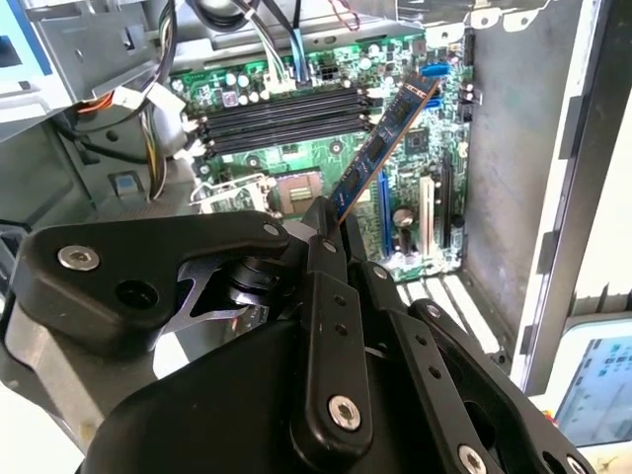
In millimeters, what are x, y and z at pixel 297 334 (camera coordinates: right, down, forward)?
(-4, 21, 84)

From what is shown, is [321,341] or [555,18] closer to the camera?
[321,341]

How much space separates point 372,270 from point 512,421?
5.6 centimetres

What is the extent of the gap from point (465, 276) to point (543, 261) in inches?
7.38

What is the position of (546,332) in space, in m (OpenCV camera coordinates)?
(0.158, 0.065, 0.264)

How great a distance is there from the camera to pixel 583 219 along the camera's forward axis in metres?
0.218

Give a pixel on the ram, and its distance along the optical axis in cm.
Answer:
(385,143), 14.3 cm

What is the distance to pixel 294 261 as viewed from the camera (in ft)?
0.381

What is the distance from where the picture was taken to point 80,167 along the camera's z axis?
1.130 ft

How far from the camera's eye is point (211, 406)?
6.2cm

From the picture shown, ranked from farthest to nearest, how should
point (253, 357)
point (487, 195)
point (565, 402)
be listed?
point (565, 402) > point (487, 195) > point (253, 357)

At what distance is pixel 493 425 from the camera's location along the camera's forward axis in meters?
0.087

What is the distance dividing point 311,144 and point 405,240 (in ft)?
0.456

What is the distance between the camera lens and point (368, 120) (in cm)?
32.3

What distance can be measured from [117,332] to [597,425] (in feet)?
2.486

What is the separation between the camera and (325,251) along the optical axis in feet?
0.401

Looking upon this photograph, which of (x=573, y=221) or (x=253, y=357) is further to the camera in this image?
(x=573, y=221)

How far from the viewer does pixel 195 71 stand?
1.020 feet
